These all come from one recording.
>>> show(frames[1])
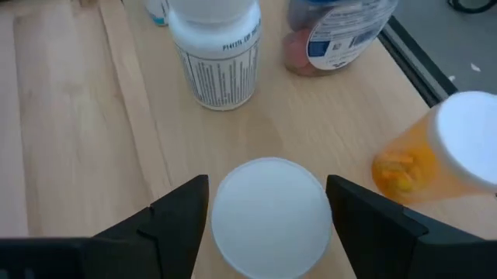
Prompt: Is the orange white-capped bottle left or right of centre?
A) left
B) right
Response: B) right

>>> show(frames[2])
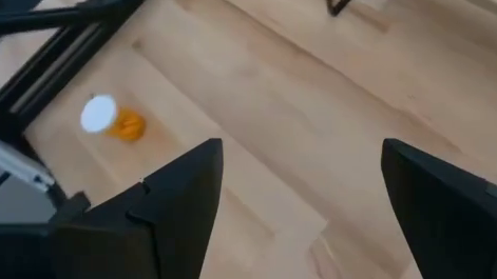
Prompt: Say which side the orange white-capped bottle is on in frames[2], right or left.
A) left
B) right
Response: A) left

